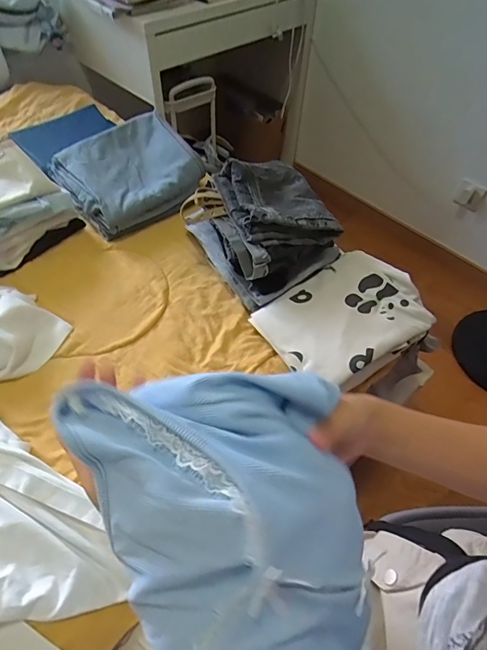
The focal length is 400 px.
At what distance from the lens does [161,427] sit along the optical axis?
0.856ft

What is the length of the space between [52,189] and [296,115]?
104.0cm

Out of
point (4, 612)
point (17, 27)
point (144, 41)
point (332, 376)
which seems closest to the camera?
point (4, 612)

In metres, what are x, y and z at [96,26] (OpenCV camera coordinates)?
(-0.418, -0.846, 1.146)

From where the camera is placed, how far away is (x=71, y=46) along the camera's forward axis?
132.9 centimetres

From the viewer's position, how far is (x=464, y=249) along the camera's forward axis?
4.613 ft

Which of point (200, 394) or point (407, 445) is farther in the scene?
point (407, 445)

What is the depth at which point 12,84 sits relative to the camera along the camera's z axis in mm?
1261

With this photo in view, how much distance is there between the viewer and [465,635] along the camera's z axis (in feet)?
1.124

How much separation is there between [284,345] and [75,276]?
17.91 inches

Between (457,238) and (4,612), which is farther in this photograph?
(457,238)

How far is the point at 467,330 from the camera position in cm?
137.7

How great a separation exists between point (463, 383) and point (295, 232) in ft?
2.725

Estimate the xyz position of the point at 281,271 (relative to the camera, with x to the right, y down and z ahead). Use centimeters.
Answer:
(7.0, -9.8, 73.8)

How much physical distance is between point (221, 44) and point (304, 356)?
1.128 meters

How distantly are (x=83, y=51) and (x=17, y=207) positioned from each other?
84.3 centimetres

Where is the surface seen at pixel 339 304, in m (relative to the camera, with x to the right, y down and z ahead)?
(0.167, -0.036, 0.703)

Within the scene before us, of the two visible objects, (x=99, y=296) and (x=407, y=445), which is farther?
(x=99, y=296)

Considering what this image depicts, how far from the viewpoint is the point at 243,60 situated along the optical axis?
1.380 metres

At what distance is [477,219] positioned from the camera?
1.298 metres

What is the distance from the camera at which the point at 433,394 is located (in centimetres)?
120.1

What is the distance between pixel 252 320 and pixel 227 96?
1211 millimetres

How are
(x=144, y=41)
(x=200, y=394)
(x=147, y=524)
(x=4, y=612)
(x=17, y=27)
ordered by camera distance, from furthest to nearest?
(x=17, y=27) > (x=144, y=41) > (x=4, y=612) > (x=200, y=394) > (x=147, y=524)
